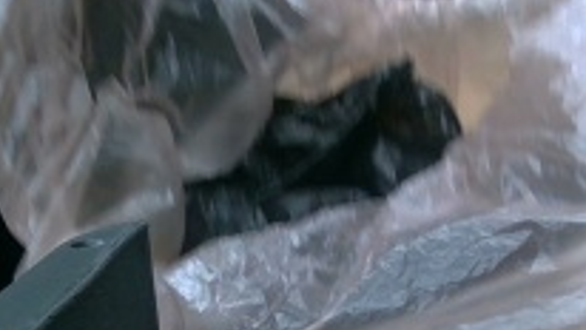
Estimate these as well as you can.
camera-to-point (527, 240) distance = 8 cm
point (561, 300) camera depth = 8 cm
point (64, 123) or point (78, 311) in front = point (78, 311)
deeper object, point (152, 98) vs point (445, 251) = point (152, 98)
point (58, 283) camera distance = 8 cm
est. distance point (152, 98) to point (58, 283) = 8 cm
